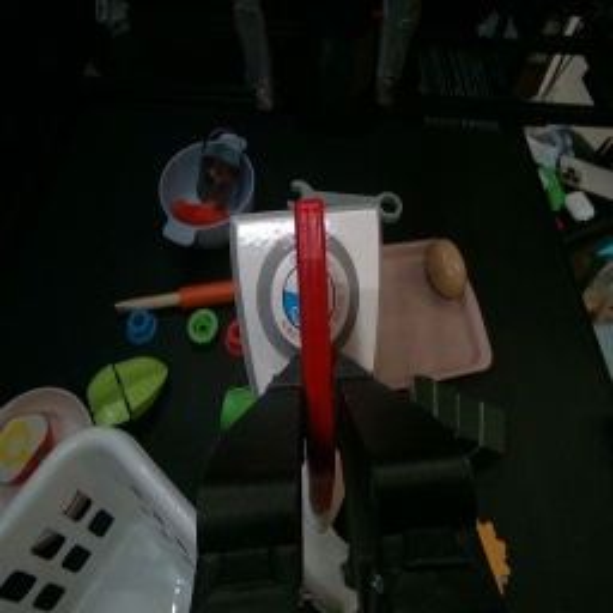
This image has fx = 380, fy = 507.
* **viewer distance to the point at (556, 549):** 0.31 metres
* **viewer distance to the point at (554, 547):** 0.31 metres
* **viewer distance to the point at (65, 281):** 0.40 metres
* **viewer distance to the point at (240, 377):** 0.35 metres
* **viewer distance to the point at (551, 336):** 0.39 metres
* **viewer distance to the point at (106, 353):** 0.36 metres
